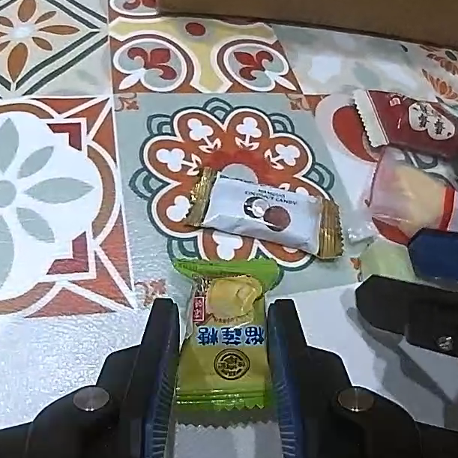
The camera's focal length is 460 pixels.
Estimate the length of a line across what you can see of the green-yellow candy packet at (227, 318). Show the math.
Real size ≈ 4.2 cm
Endpoints: (227, 261), (228, 410)
Size in the image = sqrt((228 - 227)^2 + (410 - 261)^2) = 149 px
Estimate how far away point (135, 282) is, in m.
0.15
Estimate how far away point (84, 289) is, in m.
0.14
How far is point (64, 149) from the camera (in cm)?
17.5
